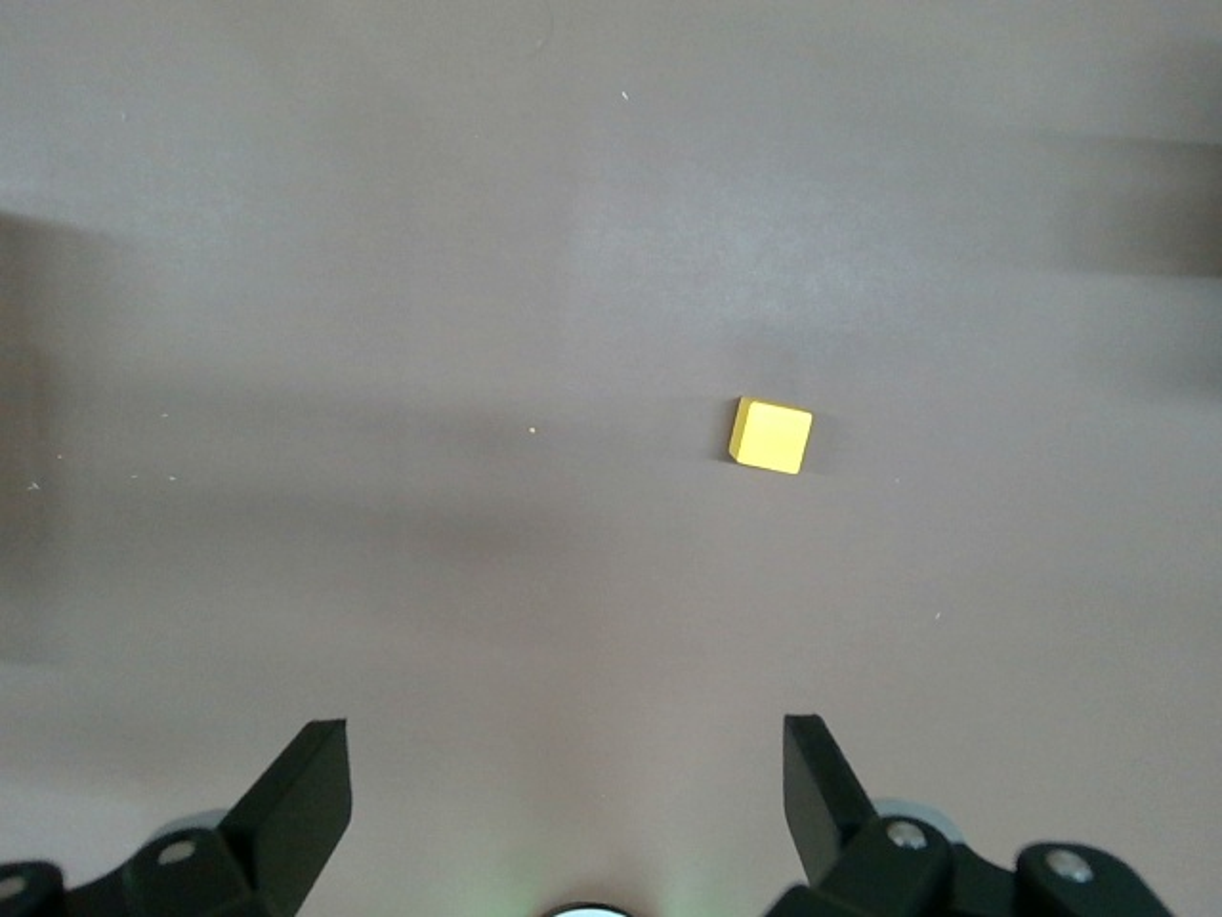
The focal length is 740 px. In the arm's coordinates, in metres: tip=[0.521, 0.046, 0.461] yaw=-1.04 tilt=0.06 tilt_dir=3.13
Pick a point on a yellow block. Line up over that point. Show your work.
Yellow block: at (770, 434)
Where the gripper would land: (615, 438)
Error right in the picture ~ 0.121 m
Error up in the picture ~ 0.008 m
Picture right, in the arm's axes = (cos(yaw), sin(yaw)) = (cos(-1.04), sin(-1.04)) = (0.506, -0.862)
Picture up, in the arm's axes = (-sin(yaw), cos(yaw)) = (0.862, 0.506)
Move = error right * picture right + error up * picture up = 0.121 * (0.506, -0.862) + 0.008 * (0.862, 0.506) = (0.068, -0.100) m
New position = tip + move = (0.521, 0.046) + (0.068, -0.100) = (0.589, -0.054) m
Length of the move = sqrt(0.068**2 + (-0.100)**2) = 0.121 m
Already lined up (within 0.02 m)? 0.121 >= 0.02, so no
